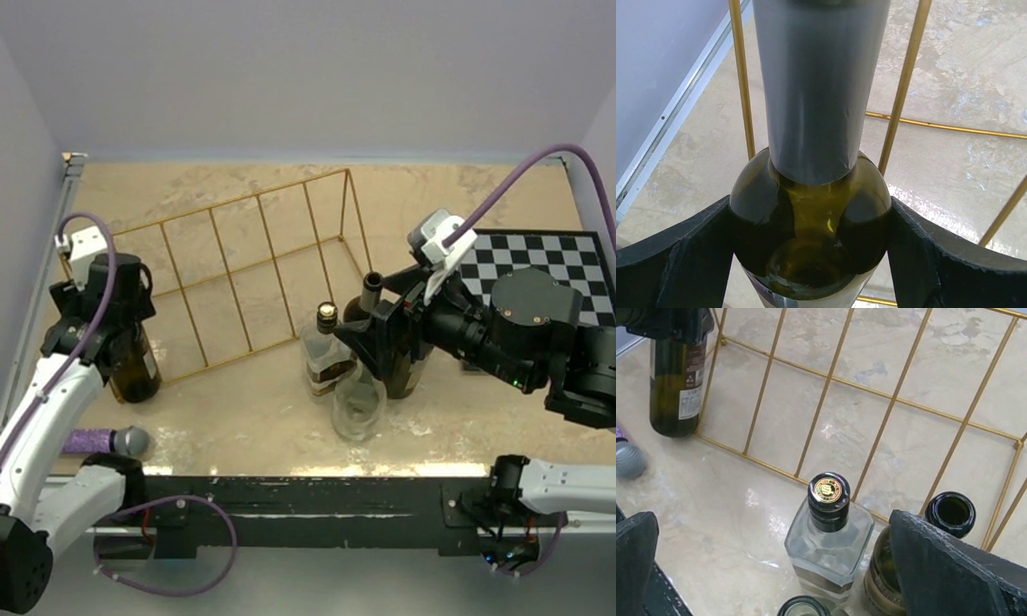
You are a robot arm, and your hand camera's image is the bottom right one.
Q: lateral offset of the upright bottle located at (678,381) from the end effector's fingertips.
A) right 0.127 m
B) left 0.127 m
B)
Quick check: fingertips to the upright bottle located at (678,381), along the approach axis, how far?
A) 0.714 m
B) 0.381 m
B)
